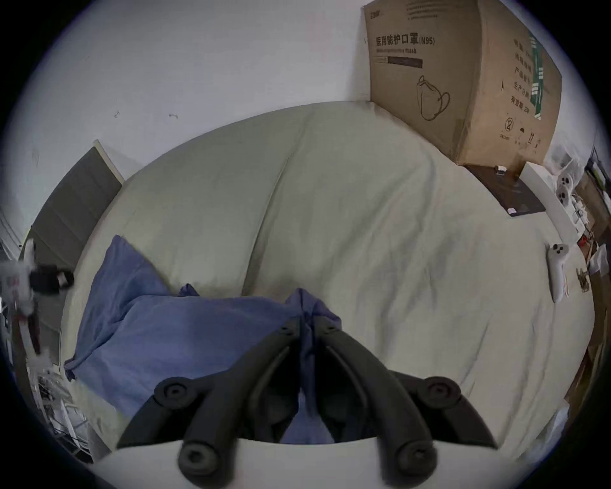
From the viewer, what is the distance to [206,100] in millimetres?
553

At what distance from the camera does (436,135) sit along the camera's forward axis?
32.1cm

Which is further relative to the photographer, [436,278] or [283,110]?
[283,110]

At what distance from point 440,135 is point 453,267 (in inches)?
14.35

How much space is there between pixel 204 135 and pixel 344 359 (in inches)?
36.46

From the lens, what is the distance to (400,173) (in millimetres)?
272

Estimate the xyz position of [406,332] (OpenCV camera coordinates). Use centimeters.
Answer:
(9.6, 8.4, 14.2)

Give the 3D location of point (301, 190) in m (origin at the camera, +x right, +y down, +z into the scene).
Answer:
(-0.007, -0.084, 0.274)

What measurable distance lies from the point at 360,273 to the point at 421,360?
0.365 ft

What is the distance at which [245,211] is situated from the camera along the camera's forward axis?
0.268 metres

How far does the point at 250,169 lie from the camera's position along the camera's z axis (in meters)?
0.342

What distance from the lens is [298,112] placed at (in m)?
0.555

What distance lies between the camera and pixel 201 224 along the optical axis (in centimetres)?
27.0

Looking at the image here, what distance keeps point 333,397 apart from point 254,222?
0.230 m

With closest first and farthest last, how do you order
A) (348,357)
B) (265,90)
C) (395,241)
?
(348,357) < (395,241) < (265,90)

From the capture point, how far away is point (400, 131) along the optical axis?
1.236ft

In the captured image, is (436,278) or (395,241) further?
(395,241)

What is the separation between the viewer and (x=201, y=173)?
0.384 meters

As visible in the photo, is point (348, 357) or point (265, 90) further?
point (265, 90)

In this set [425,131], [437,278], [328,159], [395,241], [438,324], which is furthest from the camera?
[425,131]

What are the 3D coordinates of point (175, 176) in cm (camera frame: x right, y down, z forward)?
(-39.4, -20.8, 43.0)

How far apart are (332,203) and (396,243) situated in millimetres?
103

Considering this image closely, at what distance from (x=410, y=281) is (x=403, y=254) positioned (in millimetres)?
34
